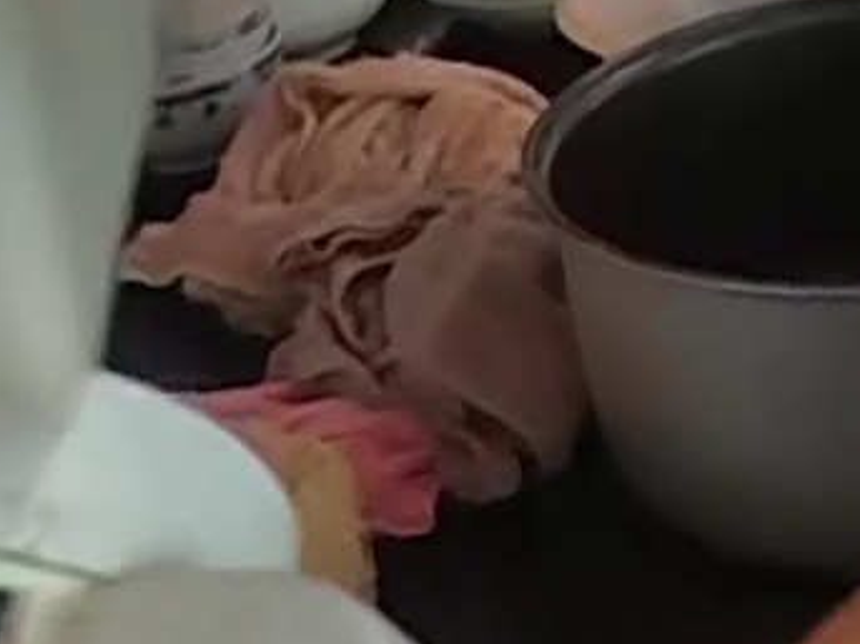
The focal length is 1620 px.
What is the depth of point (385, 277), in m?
0.587
